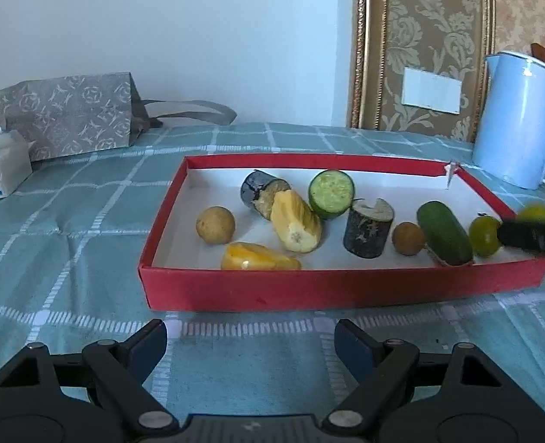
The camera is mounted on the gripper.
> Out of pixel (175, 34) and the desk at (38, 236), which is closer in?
The closer one is the desk at (38, 236).
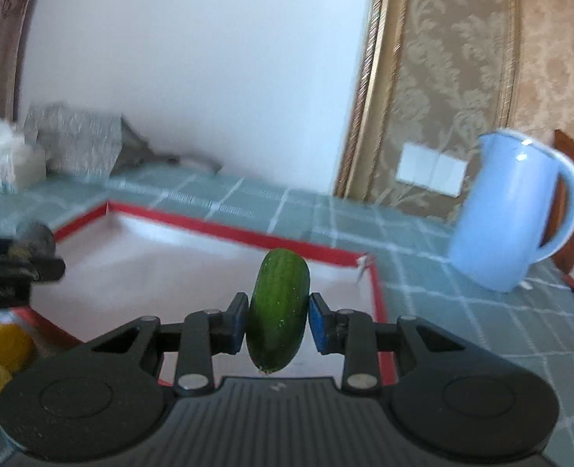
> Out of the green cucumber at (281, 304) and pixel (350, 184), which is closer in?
The closer one is the green cucumber at (281, 304).
